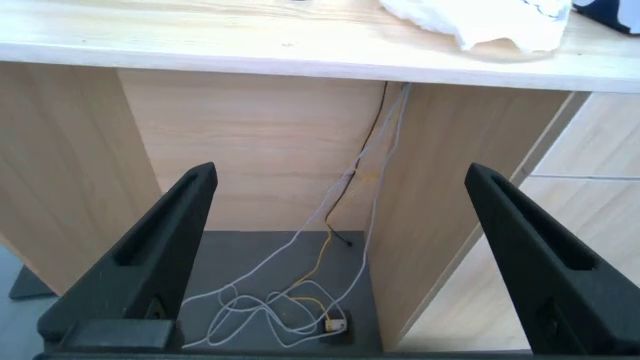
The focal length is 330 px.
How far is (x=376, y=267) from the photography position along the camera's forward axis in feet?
3.67

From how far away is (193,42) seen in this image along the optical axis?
0.33 meters

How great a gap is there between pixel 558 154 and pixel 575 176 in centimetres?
6.4

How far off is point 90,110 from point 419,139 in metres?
0.74

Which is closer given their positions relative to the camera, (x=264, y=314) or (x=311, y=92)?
(x=311, y=92)

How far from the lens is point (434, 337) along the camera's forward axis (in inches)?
34.24

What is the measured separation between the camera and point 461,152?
0.60m

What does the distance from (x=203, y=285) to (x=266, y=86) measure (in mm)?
704

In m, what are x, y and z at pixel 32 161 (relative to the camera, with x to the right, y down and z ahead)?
(-0.468, -0.042, 0.546)

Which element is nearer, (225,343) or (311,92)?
(311,92)

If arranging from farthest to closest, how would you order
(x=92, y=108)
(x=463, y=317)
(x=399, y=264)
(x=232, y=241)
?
(x=232, y=241)
(x=399, y=264)
(x=463, y=317)
(x=92, y=108)

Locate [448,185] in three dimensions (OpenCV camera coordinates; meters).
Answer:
(0.271, -0.002, 0.650)

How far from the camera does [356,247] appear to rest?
1.25 m

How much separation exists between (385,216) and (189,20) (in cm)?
80.8

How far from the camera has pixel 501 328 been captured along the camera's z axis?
838mm

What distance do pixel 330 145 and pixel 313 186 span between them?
0.19 metres

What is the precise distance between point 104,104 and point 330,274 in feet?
2.79

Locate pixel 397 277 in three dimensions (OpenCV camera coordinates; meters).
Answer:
(0.239, 0.260, 0.928)

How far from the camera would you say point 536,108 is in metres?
0.43

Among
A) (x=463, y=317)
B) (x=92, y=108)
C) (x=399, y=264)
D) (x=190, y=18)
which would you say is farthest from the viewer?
(x=399, y=264)

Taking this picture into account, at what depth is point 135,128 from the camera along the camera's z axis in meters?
0.90

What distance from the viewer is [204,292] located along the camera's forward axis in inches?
43.37

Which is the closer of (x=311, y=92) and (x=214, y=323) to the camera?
(x=311, y=92)
